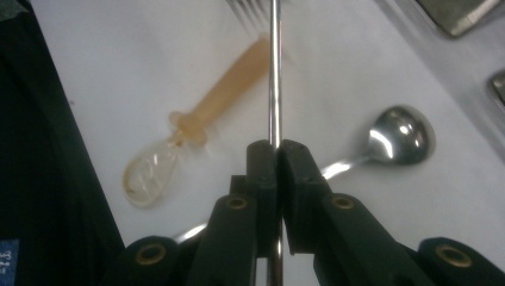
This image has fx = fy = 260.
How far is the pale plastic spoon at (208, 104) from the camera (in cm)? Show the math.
Actual size ≈ 12.5 cm
Edges: (128, 198), (265, 38)
Size in the image = sqrt((265 - 128)^2 + (198 - 38)^2) = 211 px
Depth = focal length * actual size / size in the image = 260 * 12.5 / 211 = 15.4 cm
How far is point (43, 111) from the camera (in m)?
0.210
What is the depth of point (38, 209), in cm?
17.7
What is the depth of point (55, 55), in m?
0.174
